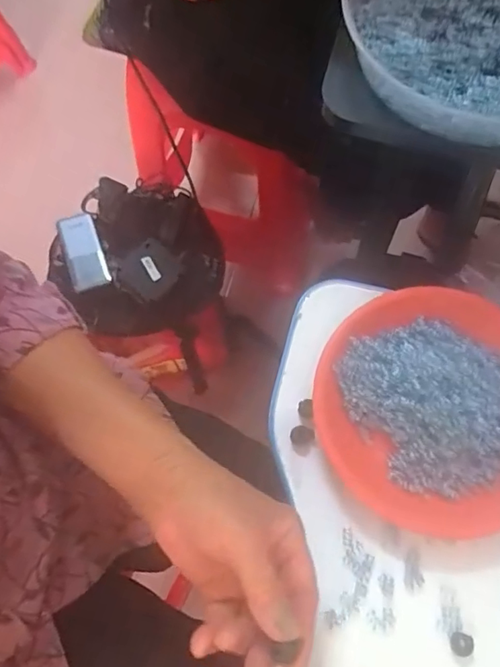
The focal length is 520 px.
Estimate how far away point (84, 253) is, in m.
0.773
